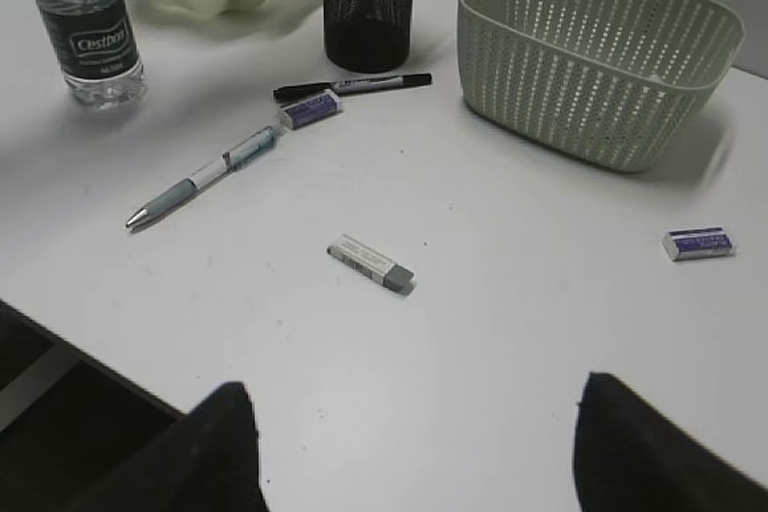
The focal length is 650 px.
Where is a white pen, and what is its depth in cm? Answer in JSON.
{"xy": [260, 142], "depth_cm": 48.5}
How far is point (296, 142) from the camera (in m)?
0.50
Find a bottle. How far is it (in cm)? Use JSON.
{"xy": [89, 32], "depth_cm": 45.5}
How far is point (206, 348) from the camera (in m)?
0.38
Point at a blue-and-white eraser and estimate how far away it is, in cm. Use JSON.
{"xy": [711, 242], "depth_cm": 45.9}
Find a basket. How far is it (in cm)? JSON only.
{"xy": [593, 78], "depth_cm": 45.1}
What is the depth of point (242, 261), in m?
0.42
